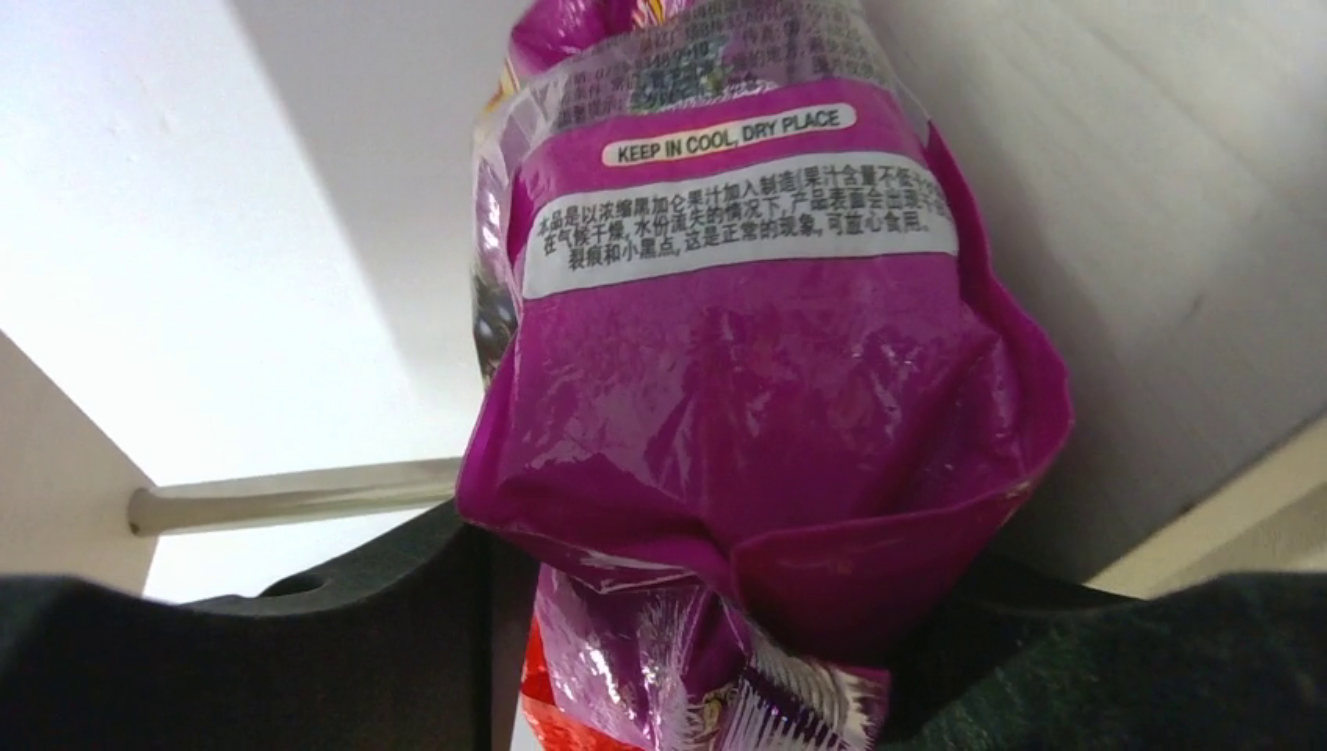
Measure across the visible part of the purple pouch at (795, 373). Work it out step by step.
Real size ~ 6.9 cm
Endpoints: (493, 373), (1064, 373)
Apparent size = 1064 - 493 = 571 px
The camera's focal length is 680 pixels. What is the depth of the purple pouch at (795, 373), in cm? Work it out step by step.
Distance = focal length * real size / apparent size = 680 * 6.9 / 571 = 8.2 cm
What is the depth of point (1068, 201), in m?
0.08
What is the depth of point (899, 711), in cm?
8.0
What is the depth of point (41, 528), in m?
0.28
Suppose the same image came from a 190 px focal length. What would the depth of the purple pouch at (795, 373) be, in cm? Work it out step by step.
Distance = focal length * real size / apparent size = 190 * 6.9 / 571 = 2.3 cm
